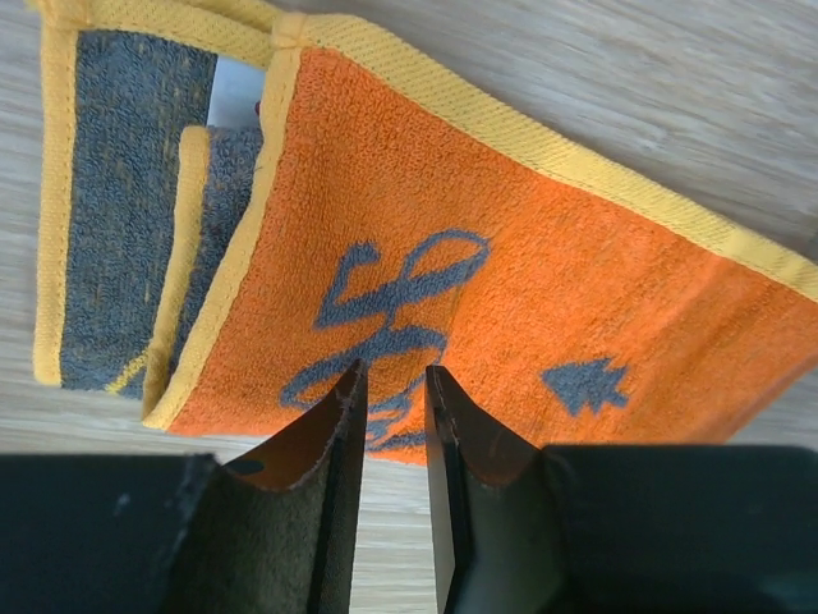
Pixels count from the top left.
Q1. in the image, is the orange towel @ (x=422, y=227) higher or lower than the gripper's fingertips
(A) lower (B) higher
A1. B

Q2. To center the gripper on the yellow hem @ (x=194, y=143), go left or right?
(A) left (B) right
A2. A

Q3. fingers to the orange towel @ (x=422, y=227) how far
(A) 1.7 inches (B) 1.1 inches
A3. A

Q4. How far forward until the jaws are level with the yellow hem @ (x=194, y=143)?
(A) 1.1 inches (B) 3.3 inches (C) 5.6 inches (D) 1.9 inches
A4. A

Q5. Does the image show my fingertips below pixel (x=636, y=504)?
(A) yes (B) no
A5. B

